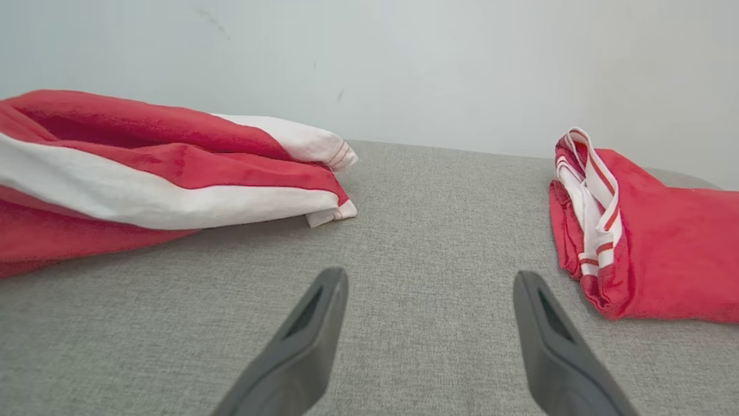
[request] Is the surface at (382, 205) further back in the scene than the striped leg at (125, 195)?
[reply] Yes
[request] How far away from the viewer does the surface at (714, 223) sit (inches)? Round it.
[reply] 10 in
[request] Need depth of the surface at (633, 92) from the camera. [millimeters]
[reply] 549 mm
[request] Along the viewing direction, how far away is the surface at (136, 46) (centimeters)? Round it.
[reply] 62 cm
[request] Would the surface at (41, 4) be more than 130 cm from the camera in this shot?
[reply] No
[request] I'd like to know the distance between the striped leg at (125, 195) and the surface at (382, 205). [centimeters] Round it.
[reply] 15 cm
